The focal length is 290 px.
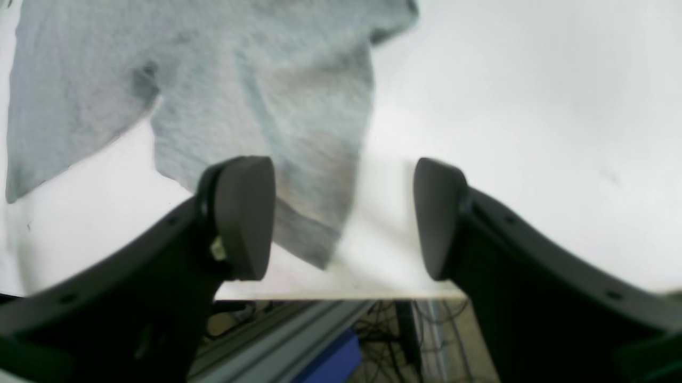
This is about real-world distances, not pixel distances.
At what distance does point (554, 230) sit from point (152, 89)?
0.272m

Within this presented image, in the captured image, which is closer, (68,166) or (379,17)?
(379,17)

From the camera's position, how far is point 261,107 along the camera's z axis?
17.5cm

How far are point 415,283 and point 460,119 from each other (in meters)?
0.077

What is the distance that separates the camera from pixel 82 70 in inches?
11.46

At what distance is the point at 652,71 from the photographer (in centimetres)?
9.8

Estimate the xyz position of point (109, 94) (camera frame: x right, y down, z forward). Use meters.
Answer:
(-0.212, -0.088, 0.263)

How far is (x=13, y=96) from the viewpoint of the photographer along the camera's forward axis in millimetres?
386

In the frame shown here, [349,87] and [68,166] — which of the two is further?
[68,166]

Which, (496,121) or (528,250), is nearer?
(528,250)

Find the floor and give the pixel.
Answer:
(382, 370)

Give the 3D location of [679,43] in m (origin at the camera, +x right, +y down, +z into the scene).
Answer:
(0.113, -0.050, 0.095)

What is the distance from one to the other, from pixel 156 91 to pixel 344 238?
0.620 feet

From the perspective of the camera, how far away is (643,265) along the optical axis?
0.318 ft

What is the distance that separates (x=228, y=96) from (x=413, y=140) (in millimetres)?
123

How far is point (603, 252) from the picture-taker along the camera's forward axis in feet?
0.333

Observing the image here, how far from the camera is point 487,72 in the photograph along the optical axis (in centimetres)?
12.2

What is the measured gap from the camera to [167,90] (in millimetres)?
211
